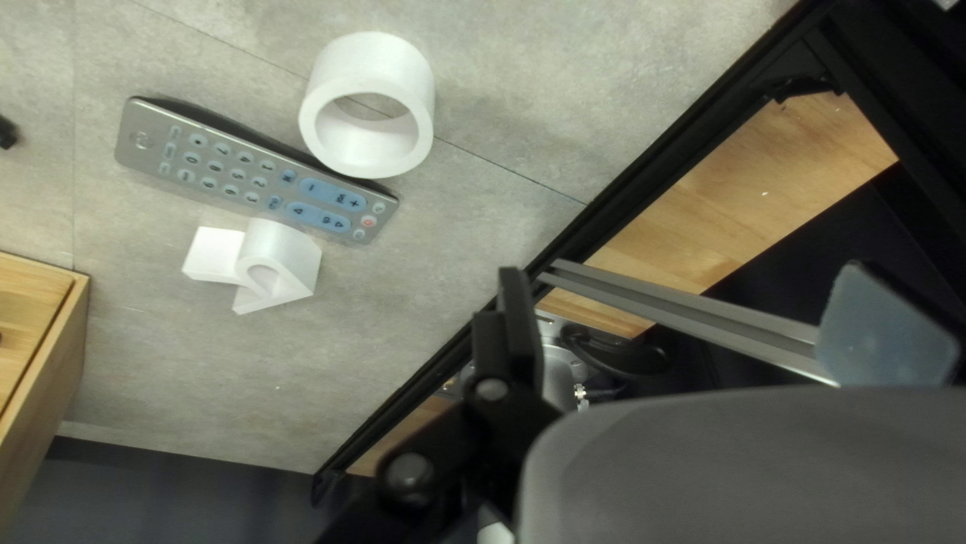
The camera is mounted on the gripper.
Measuring how far the white tape roll is from the grey remote, with the tape's end hooked on the grey remote, which way does the tape run across the photo: left or right?
Right.

If this photo were mirrored horizontally, would the white tape roll appear to the right or left of the grey remote?
Left.

